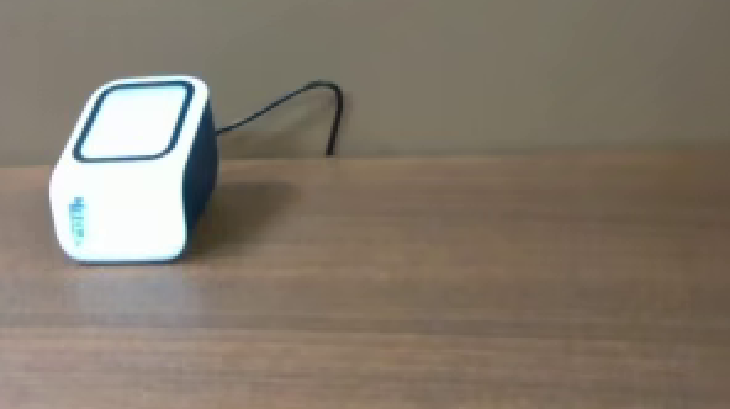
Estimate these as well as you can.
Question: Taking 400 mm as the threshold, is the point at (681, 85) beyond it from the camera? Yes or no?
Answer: yes

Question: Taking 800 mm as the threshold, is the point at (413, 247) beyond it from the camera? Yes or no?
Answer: no

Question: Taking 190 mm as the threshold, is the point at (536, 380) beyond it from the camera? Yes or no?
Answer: yes

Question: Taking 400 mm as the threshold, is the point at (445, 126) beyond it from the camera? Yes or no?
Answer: yes

